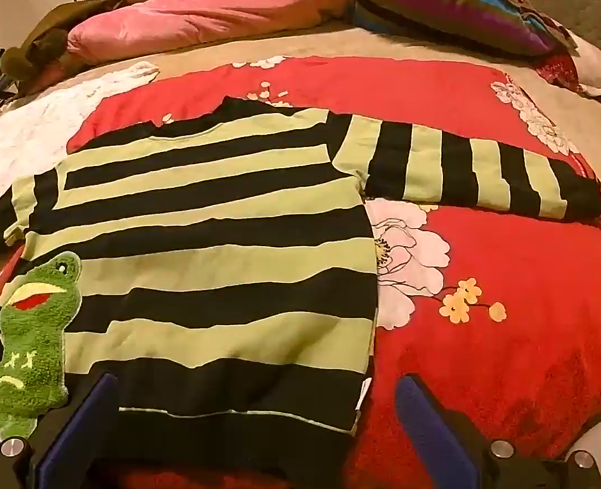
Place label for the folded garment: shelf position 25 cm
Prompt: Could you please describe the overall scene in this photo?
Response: A long-sleeved top with green and black stripes is spread out on a red floral blanket. A fuzzy green frog figure is at the left side of the top, and pink and purple fabric items lie in the background. Two dark gripper fingers with blue parts are visible at the bottom of the view.

Prompt: Figure out the depth difference between point (516, 151) and the closer point (548, 294)
Roughly is fine.
Response: around 13 cm

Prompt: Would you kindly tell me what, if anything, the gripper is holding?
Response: Nothing; its fingers are open.

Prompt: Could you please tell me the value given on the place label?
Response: The value given on the label is 25 cm.

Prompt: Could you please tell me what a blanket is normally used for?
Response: A blanket is normally used to keep people warm, especially in bed.

